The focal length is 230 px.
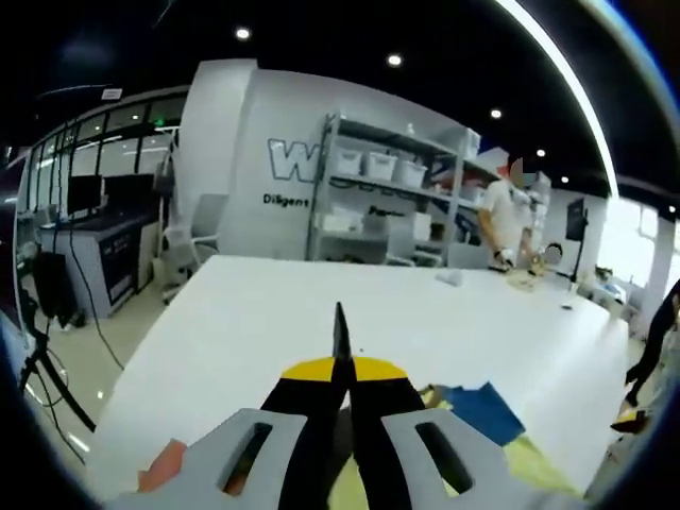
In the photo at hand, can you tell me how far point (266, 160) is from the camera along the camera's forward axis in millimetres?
2270

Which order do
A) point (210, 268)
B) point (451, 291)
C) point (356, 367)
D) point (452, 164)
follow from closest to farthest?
point (356, 367) < point (210, 268) < point (451, 291) < point (452, 164)

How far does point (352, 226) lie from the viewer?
2371mm

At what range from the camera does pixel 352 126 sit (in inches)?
79.52

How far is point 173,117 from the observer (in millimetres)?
2005

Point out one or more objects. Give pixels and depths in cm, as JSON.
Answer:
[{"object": "person", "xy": [504, 217], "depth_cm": 129.4}, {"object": "blue sleeve", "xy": [479, 409], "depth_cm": 27.3}]

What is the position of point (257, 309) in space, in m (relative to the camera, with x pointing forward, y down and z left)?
(0.540, 0.143, 0.224)

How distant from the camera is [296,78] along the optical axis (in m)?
2.049

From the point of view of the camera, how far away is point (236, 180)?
2224mm

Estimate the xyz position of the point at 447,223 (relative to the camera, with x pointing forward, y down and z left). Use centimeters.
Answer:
(239.0, -35.1, -118.3)

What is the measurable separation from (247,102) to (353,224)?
1851mm

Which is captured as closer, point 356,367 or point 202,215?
point 356,367

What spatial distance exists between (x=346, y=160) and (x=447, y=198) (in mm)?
1197

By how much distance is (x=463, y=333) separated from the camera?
1.819 ft

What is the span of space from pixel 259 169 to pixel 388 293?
7.067 ft

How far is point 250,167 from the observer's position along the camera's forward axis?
87.97 inches

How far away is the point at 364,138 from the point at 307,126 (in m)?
0.681

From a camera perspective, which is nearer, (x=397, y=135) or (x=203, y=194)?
(x=203, y=194)
